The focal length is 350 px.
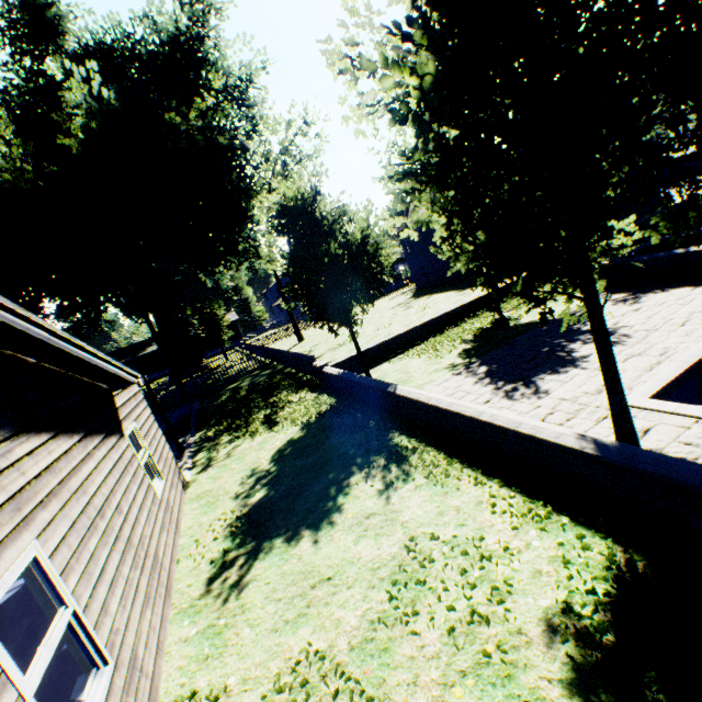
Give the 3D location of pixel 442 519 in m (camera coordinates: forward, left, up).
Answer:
(5.30, -1.38, -2.54)

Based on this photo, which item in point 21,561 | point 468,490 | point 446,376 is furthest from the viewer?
point 446,376

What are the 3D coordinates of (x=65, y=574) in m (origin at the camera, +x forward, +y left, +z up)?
(3.58, 2.91, -2.28)

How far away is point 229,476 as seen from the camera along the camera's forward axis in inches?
380

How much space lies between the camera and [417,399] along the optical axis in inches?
315

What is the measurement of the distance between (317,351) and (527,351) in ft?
52.6

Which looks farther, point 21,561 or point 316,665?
point 316,665

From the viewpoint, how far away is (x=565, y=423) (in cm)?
644

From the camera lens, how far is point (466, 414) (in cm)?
649

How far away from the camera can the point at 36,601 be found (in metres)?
7.18

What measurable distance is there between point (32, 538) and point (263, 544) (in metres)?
3.68

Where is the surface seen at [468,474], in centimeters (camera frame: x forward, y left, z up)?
(599, -201, -211)

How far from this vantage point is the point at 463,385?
9.77 meters

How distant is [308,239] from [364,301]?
9.42 feet

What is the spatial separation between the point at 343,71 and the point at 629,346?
28.1 feet

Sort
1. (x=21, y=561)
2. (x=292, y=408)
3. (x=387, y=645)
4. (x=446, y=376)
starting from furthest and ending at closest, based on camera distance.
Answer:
(x=292, y=408), (x=446, y=376), (x=387, y=645), (x=21, y=561)

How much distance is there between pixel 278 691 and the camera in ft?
12.3

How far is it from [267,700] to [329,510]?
2966 millimetres

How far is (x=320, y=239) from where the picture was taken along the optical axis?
11328 millimetres

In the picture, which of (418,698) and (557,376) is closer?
(418,698)

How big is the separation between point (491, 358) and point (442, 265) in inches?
1071

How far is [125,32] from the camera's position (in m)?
31.4
